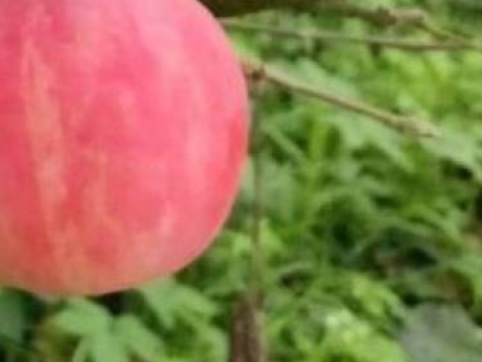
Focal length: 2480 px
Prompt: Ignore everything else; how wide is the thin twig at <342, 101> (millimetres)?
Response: Approximately 3 millimetres.

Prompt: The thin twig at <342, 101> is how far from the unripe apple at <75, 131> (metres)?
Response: Approximately 0.135 metres.

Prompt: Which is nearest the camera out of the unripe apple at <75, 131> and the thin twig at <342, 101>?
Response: The unripe apple.

